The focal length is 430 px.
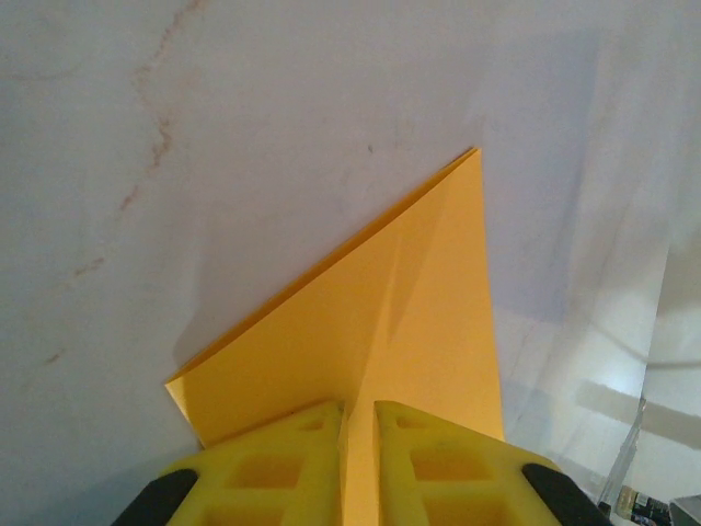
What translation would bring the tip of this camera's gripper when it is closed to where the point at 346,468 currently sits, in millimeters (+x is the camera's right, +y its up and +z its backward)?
(-3, -15, -10)

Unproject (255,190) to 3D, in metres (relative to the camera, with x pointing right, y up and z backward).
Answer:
(-0.016, 0.012, -0.071)

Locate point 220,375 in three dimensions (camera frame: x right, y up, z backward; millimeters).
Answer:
(-22, -19, -72)

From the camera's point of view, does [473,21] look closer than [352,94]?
No

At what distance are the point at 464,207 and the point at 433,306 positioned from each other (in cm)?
2.9

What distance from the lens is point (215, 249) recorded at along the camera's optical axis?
68mm

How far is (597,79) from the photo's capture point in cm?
18.8

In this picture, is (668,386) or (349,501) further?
(668,386)

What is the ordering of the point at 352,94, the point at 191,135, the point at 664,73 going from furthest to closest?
the point at 664,73 → the point at 352,94 → the point at 191,135

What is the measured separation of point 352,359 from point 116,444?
5.0 centimetres

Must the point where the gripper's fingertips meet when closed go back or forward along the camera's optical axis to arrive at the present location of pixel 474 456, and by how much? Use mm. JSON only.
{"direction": "back", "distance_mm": 24}

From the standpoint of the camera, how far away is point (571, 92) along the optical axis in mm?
168

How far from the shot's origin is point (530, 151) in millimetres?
150

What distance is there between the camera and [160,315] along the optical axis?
6.3cm

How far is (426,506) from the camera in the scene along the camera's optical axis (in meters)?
0.06

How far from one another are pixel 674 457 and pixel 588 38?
66.6 centimetres

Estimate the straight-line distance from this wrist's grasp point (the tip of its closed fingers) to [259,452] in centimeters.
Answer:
2.9

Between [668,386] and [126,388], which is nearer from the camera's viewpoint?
[126,388]

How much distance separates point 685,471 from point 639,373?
240 millimetres

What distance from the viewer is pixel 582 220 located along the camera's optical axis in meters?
0.21

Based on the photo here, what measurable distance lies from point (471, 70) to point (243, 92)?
0.07m

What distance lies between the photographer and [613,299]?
305 millimetres

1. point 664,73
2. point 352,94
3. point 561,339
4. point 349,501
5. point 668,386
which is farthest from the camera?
point 668,386

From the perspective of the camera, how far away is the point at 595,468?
387 mm

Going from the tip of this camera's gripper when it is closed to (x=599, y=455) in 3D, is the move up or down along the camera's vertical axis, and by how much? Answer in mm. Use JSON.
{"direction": "down", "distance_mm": 141}

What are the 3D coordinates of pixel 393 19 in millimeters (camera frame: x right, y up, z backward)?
(9, 50, -87)
